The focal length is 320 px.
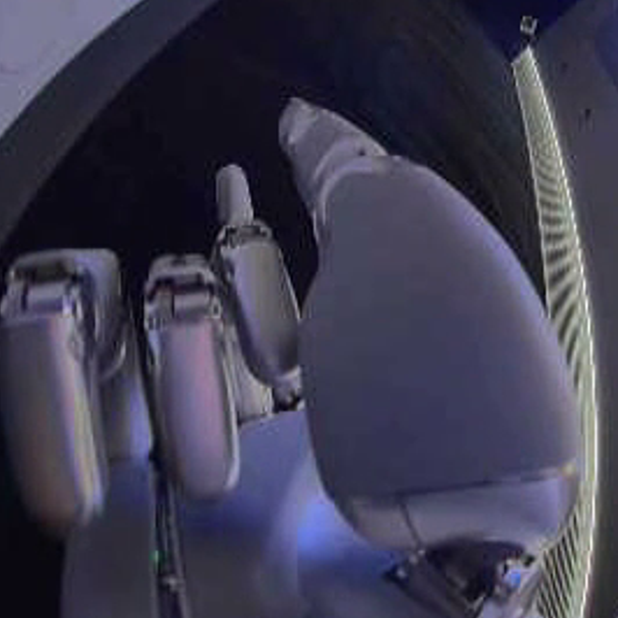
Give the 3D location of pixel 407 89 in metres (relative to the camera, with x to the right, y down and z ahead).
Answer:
(0.422, -0.733, 1.149)

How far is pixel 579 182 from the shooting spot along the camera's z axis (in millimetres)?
1396

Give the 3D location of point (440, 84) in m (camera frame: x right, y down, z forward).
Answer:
(0.662, -0.874, 1.308)

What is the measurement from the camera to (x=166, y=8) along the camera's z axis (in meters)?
0.255

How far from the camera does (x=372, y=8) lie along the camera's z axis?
114.8 centimetres

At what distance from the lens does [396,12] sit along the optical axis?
48.99 inches

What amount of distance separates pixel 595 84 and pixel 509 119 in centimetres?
69.2

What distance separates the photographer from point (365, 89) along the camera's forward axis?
101.3 cm

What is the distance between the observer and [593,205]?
1.283 m

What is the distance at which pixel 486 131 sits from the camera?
148.4cm

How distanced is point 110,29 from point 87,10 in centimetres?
5.7

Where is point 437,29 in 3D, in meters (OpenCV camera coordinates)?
(0.781, -1.313, 1.459)

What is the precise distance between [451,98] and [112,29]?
1.603 m

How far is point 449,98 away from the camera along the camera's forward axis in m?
1.325

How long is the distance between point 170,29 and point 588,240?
1.950 m

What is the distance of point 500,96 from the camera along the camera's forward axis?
176.0cm
